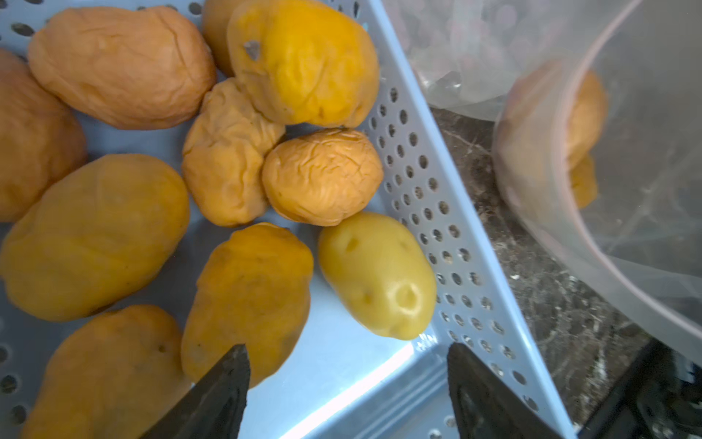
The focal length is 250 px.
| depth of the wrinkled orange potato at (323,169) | 5.3 inches. |
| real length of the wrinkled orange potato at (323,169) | 2.9 inches. |
